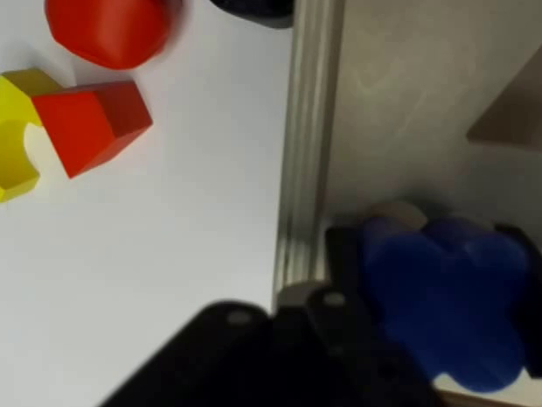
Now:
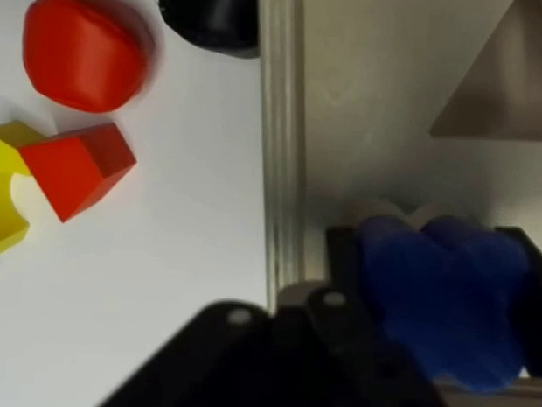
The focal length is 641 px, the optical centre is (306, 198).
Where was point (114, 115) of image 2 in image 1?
[133, 74]
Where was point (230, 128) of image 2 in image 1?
[251, 100]
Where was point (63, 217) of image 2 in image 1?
[71, 173]
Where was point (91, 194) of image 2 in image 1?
[102, 153]
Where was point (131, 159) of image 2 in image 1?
[147, 121]
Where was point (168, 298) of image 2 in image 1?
[171, 266]
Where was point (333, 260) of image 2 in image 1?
on the gripper
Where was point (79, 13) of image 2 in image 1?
out of view
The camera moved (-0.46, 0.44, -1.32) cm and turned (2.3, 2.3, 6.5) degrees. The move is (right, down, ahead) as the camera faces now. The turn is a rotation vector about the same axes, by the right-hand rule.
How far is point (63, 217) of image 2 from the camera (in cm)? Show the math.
In image 1: (71, 173)
Lens distortion: small
Corrected for the turn = (71, 173) rotated by (-2.3, -2.3, -6.5) degrees = (42, 227)
Parallax in x = 42 - 63 = -21 px
Pixels from centre = 42 - 306 = -264 px
Depth = (focal length × move right - pixels from centre × move ahead) / parallax = (641 × (-0.46) - (-264) × (-1.32)) / (-21) = (-294.86 - 348.48) / (-21) = -643.34 / (-21) = 30.6 cm
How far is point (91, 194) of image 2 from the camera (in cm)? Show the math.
In image 1: (102, 153)
Lens distortion: small
Corrected for the turn = (102, 153) rotated by (-2.3, -2.3, -6.5) degrees = (71, 203)
Parallax in x = 71 - 91 = -20 px
Pixels from centre = 71 - 306 = -235 px
Depth = (focal length × move right - pixels from centre × move ahead) / parallax = (641 × (-0.46) - (-235) × (-1.32)) / (-20) = (-294.86 - 310.2) / (-20) = -605.06 / (-20) = 30.3 cm
